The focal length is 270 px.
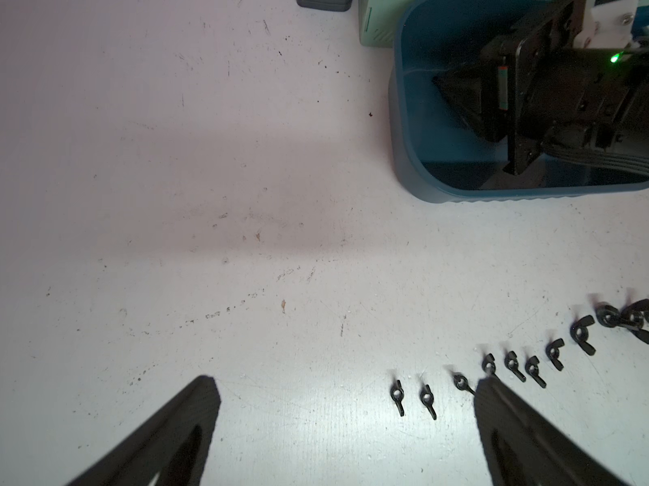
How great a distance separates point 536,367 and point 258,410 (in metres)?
0.255

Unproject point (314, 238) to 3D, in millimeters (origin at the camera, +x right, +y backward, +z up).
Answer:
(-8, -253, 4)

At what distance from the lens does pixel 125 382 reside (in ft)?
0.776

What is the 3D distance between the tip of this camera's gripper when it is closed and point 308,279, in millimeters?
156

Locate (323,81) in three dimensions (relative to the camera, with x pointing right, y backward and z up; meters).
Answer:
(0.001, -0.270, 0.151)

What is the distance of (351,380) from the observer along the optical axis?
0.241 metres

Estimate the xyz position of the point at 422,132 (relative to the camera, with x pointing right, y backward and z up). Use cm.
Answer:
(9.9, -26.4, 10.4)

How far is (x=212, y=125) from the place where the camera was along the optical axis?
0.262m

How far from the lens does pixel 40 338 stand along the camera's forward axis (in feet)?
0.783

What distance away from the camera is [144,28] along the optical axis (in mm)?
270

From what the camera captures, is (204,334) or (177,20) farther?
(177,20)

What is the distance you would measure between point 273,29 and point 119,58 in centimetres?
14.6

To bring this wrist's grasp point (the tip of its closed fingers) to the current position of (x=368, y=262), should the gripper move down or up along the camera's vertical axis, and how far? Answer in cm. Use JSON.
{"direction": "up", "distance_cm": 3.2}

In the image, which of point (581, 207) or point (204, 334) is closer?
point (204, 334)

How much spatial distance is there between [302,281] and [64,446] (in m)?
0.217

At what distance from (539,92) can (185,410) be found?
0.259 m

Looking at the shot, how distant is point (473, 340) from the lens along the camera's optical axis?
0.247 m

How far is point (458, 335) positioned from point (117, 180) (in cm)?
33.5

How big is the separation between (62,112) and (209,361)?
244 millimetres

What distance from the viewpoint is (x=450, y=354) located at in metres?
0.246

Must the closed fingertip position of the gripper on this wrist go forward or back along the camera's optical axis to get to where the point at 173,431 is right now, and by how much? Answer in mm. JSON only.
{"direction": "back", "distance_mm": 18}

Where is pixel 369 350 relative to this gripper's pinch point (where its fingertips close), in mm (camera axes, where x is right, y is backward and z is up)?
(34, -149, -42)

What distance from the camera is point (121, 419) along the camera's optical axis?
234mm

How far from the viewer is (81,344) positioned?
239 millimetres
